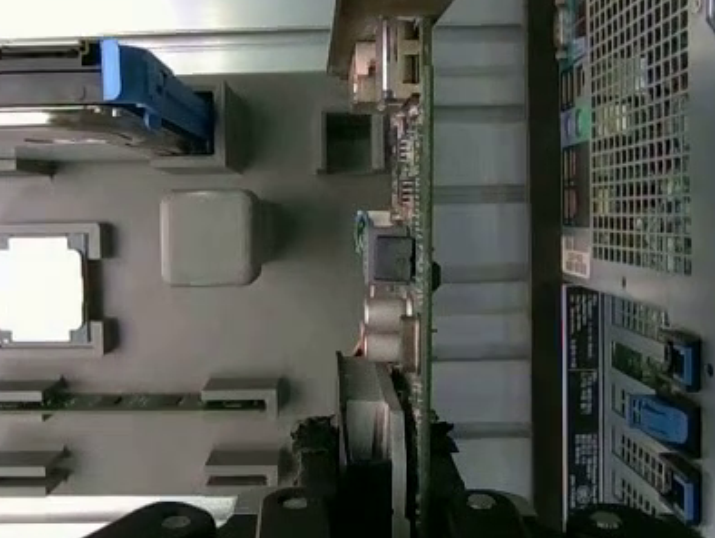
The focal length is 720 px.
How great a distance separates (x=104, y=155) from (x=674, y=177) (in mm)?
253

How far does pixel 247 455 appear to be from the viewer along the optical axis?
350 mm

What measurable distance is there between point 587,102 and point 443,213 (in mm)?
87

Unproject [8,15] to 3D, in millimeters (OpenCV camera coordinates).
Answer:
(-176, -127, 347)

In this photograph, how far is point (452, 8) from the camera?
0.35m

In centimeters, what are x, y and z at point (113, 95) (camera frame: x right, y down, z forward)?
(-6.6, -4.7, 18.8)

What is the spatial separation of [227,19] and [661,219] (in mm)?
225

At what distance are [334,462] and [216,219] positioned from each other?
0.10 meters

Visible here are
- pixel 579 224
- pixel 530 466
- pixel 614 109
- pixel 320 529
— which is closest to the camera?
pixel 320 529

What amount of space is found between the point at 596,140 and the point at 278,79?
0.15m

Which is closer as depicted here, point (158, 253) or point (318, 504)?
point (318, 504)

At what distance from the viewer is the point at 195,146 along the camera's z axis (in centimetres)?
30.4

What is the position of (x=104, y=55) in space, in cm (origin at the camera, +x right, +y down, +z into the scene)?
(-6.8, -5.7, 18.8)

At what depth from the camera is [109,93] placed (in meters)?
0.19

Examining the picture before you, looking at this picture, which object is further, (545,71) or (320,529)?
(545,71)

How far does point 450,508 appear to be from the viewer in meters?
0.11

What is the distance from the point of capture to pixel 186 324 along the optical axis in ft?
1.16

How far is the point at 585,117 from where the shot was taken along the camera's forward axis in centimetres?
30.6

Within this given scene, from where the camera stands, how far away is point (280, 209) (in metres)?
0.35

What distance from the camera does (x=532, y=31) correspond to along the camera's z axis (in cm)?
33.3

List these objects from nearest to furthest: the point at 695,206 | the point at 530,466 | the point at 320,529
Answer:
the point at 320,529 → the point at 695,206 → the point at 530,466

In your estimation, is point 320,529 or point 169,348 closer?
point 320,529

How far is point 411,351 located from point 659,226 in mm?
136
